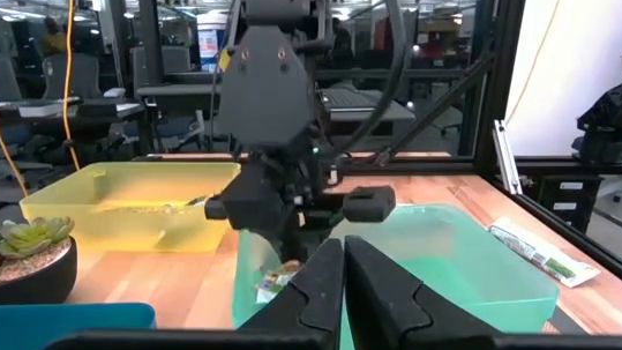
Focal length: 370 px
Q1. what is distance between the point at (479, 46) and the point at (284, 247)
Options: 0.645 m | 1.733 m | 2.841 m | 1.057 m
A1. 0.645 m

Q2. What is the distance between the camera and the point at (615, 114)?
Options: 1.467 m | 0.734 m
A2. 0.734 m

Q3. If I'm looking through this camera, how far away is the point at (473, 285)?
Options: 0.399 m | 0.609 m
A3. 0.399 m

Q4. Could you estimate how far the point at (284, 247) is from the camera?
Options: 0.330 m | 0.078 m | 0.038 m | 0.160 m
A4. 0.330 m

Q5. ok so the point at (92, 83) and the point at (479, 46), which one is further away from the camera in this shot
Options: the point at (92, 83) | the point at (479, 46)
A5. the point at (92, 83)

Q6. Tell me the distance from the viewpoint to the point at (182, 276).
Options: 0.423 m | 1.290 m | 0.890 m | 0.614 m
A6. 0.423 m

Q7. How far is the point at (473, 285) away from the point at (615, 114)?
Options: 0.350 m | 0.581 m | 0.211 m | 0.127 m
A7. 0.581 m

